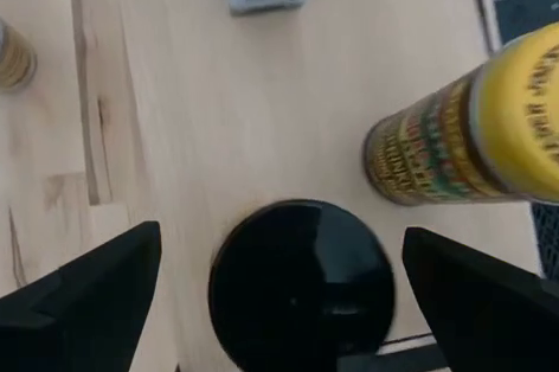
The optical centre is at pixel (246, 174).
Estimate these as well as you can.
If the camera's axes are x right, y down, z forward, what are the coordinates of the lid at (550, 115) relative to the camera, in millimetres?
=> [77, -16, 98]
